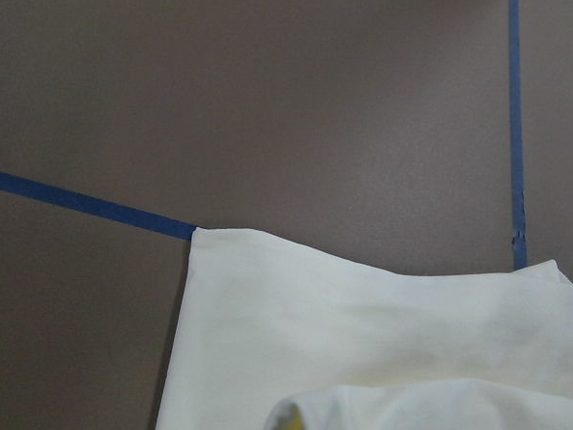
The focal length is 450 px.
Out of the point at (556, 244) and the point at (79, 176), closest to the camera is the point at (79, 176).
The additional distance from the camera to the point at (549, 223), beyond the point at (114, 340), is 8.8cm.
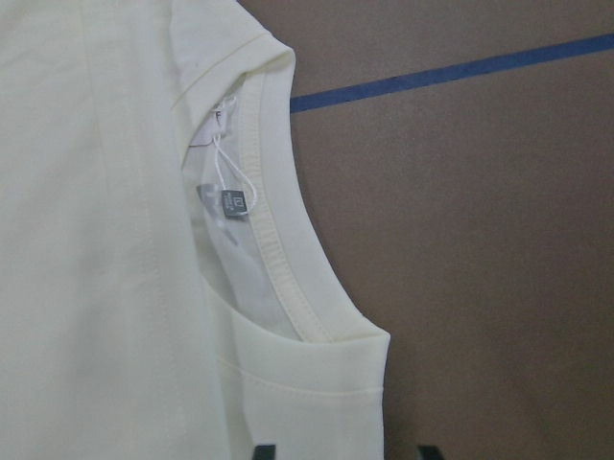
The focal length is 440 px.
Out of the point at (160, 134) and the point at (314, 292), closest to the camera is the point at (314, 292).
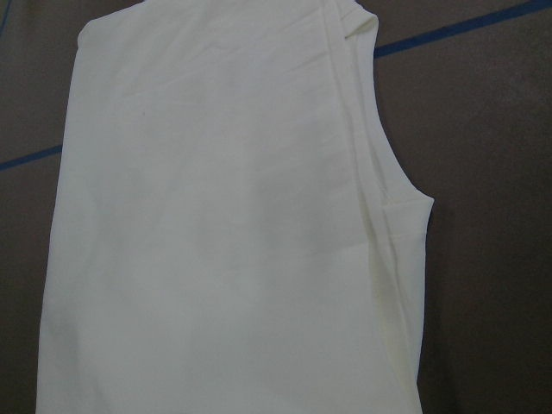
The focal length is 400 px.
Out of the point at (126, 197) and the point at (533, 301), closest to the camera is the point at (533, 301).
